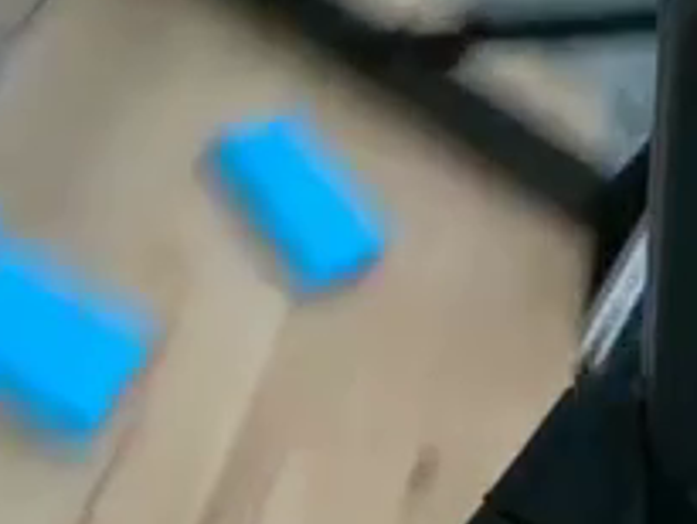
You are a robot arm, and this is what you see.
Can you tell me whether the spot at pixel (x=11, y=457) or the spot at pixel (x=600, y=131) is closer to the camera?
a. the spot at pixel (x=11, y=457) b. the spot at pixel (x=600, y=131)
a.
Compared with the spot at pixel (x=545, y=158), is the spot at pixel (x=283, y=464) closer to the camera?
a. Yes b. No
a.
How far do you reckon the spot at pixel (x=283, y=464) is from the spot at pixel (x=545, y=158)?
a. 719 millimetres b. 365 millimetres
b.
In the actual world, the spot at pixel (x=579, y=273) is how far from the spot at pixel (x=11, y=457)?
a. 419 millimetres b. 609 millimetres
a.
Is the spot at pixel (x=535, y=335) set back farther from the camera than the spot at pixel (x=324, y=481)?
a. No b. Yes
b.
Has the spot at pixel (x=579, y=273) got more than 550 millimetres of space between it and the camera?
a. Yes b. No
a.
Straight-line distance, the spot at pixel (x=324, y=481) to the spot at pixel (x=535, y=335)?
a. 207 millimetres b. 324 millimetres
a.
